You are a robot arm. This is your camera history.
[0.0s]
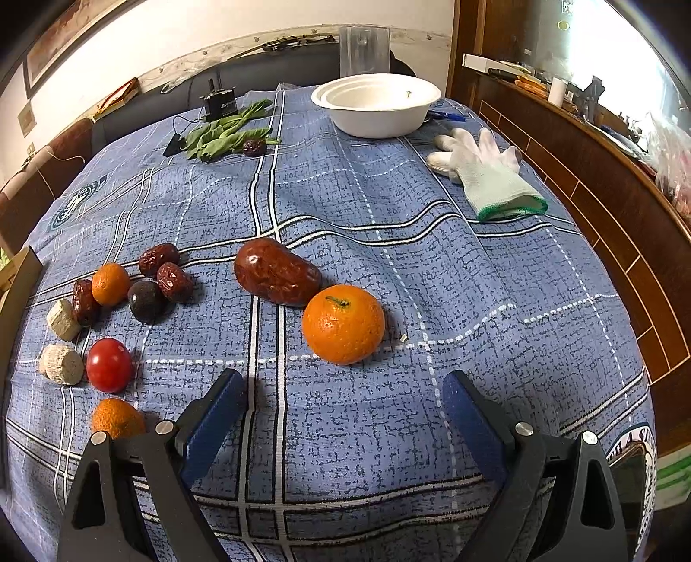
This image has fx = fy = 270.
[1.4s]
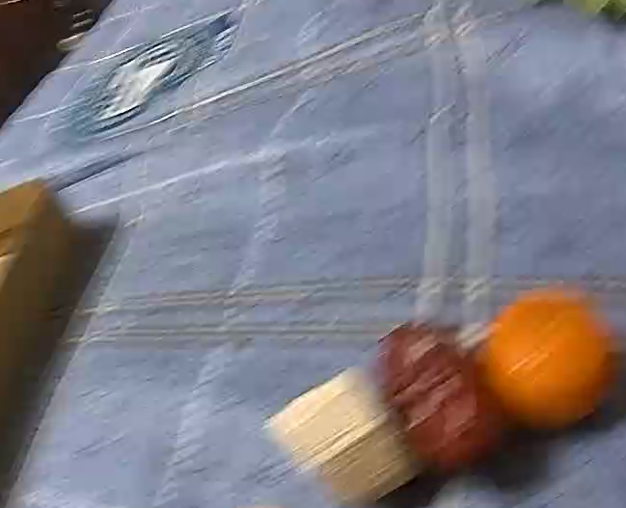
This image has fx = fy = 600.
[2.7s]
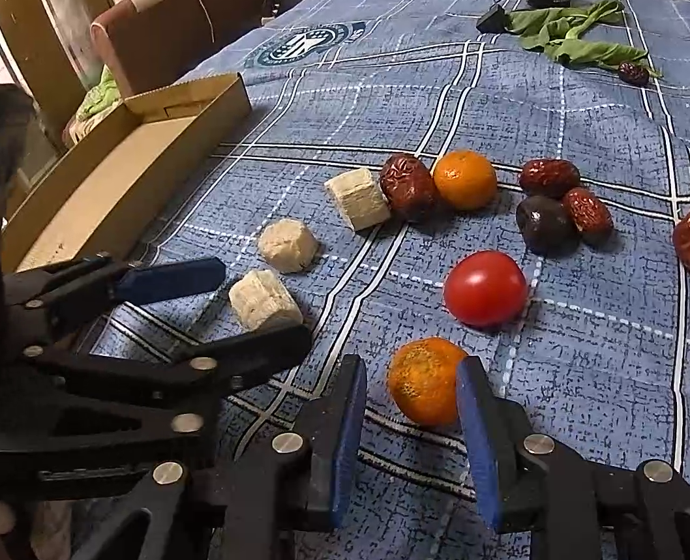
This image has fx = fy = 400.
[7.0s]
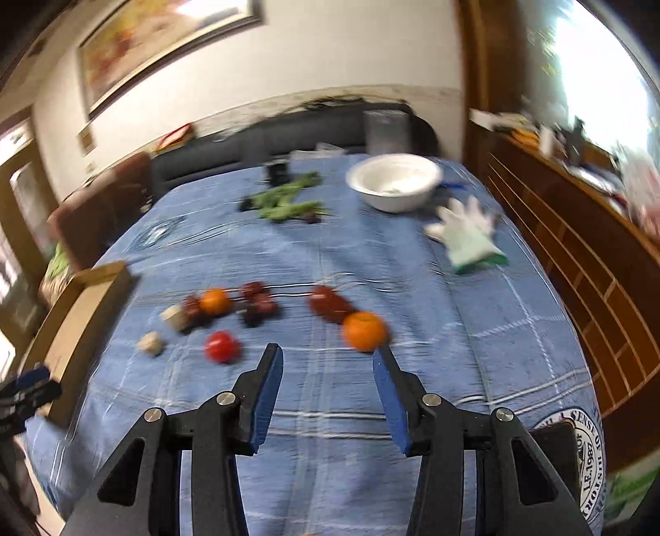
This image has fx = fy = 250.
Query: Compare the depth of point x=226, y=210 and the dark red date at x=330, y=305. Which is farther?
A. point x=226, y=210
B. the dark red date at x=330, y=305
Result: A. point x=226, y=210
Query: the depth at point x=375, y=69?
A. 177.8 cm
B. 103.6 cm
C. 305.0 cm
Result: B. 103.6 cm
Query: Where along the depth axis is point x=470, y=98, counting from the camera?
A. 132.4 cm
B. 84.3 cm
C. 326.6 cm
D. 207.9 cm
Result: B. 84.3 cm
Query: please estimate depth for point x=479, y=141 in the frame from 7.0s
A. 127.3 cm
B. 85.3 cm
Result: B. 85.3 cm
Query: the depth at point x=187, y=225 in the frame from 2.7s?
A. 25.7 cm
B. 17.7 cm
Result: A. 25.7 cm
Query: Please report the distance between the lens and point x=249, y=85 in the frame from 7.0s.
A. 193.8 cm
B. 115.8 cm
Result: B. 115.8 cm
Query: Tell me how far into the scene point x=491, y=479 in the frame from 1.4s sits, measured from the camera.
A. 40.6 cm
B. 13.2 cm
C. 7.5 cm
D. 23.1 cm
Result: B. 13.2 cm
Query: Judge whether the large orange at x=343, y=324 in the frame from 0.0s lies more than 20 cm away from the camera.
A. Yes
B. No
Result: B. No
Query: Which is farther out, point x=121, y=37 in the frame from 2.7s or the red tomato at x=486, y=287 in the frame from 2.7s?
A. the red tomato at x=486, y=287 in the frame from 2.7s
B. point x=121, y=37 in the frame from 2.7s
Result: B. point x=121, y=37 in the frame from 2.7s
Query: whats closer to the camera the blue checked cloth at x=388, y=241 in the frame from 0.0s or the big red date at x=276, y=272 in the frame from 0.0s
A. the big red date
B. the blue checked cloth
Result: A. the big red date
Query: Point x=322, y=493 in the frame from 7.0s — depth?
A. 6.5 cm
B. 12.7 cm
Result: B. 12.7 cm
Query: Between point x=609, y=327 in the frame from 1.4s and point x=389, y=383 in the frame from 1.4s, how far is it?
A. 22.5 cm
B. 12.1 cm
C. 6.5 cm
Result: C. 6.5 cm
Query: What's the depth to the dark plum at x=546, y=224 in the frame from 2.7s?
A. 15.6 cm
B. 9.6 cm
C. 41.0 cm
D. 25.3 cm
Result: A. 15.6 cm
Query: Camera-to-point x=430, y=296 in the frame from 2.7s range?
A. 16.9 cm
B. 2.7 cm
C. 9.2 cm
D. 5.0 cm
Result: A. 16.9 cm
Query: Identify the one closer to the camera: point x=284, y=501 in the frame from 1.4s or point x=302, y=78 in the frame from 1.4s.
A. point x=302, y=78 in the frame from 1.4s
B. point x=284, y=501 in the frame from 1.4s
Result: B. point x=284, y=501 in the frame from 1.4s
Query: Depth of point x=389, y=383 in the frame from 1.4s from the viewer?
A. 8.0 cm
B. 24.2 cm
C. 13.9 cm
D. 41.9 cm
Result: C. 13.9 cm
